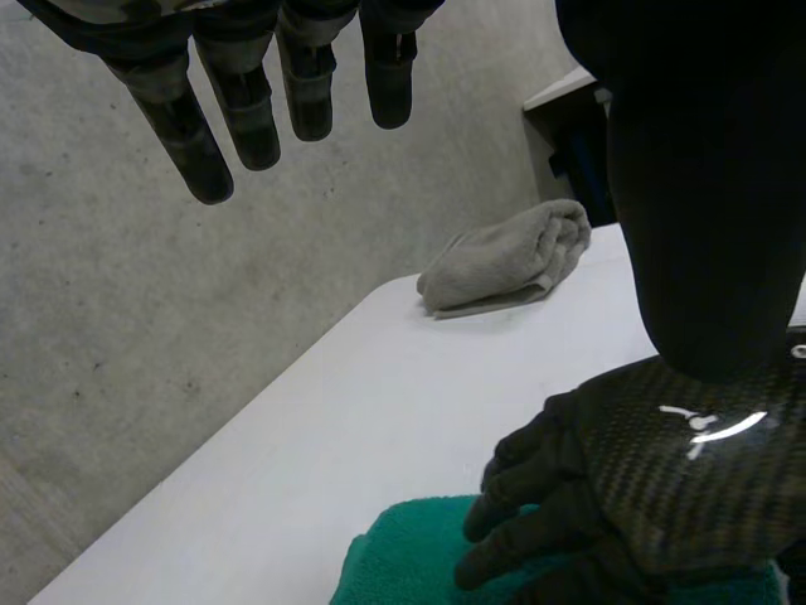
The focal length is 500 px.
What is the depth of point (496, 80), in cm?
154.5
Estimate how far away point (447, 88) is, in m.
1.318
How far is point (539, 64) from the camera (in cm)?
184.2
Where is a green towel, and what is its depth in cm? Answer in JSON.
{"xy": [403, 555], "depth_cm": 27.7}
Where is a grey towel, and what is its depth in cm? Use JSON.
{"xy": [504, 259], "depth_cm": 58.6}
